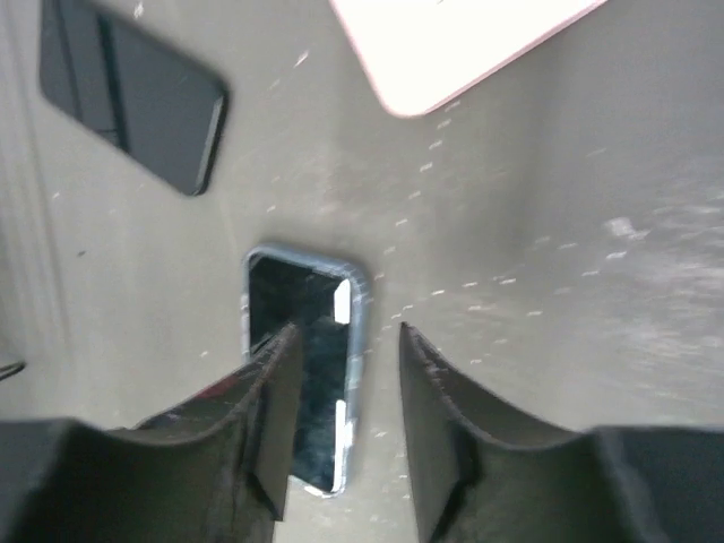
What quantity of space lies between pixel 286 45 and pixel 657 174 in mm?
171

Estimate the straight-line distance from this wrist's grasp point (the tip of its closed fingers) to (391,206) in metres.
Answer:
0.084

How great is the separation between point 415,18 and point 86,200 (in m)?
0.264

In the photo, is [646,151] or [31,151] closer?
[646,151]

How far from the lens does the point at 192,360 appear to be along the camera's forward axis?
0.310 m

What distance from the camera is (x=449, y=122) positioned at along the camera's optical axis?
189 mm

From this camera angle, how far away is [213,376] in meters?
0.306

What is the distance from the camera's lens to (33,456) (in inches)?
1.29

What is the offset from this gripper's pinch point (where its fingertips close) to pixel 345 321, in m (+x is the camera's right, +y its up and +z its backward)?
(-0.005, -0.004, -0.083)

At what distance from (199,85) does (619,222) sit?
21.4 centimetres

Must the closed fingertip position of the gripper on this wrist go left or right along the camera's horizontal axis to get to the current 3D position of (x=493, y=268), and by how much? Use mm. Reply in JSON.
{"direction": "right", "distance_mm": 63}

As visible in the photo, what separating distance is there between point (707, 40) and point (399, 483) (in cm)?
24.7

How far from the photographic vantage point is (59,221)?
33.6 centimetres

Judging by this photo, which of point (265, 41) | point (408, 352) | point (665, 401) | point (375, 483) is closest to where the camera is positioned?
point (408, 352)

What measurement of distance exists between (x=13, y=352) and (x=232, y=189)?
347mm

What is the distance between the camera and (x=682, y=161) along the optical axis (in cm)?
15.7

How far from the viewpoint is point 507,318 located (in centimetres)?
20.2

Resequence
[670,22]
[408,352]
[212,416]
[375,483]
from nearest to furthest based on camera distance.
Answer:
1. [212,416]
2. [408,352]
3. [670,22]
4. [375,483]

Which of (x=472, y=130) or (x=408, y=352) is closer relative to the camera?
(x=408, y=352)

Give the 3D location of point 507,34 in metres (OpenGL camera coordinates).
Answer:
(0.054, 0.090, -0.163)

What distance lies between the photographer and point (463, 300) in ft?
0.686

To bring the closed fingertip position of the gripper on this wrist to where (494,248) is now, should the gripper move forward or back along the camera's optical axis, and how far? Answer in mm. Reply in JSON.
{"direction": "forward", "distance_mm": 47}

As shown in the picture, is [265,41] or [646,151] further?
[265,41]

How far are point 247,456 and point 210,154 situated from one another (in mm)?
217

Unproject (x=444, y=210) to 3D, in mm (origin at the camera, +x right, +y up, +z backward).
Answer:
(37, 29, -201)

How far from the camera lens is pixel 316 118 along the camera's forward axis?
0.712ft

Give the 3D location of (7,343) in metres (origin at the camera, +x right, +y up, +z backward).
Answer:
(-0.349, -0.067, -0.431)
